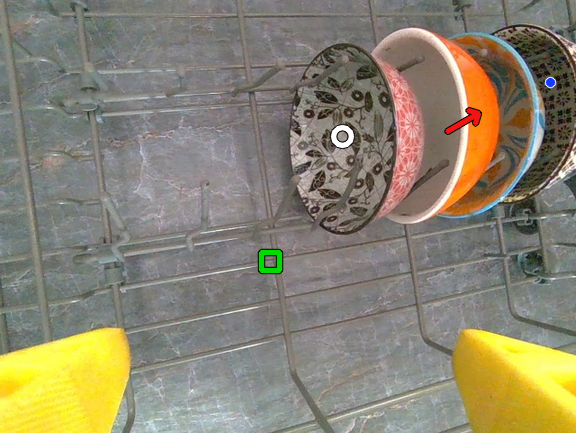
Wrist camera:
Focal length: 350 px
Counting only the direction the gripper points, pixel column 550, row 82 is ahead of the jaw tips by 5.8in.
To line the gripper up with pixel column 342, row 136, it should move 1.5in right and 0.3in up.
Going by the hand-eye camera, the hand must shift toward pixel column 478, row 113 up.
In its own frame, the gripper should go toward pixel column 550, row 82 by 5.9in right and 2.1in up.
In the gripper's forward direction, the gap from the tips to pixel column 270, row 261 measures 6.7in.
